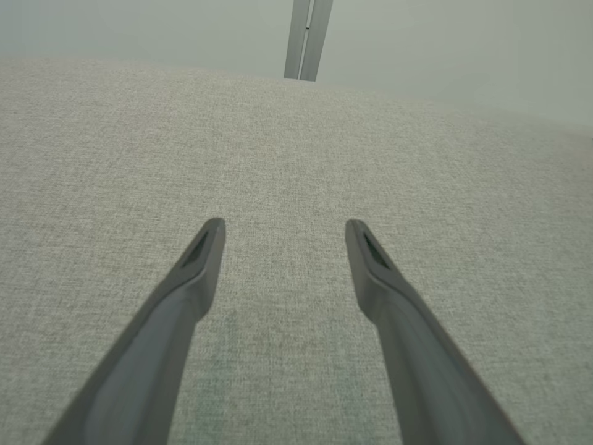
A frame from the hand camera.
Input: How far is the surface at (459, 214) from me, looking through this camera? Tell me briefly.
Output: Approximately 21.1 cm.
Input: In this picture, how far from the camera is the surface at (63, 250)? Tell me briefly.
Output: 14.2 cm or so.
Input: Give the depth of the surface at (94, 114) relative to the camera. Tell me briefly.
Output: Roughly 22.5 cm.
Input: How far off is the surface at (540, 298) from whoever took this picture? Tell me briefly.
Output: Estimated at 17.5 cm.
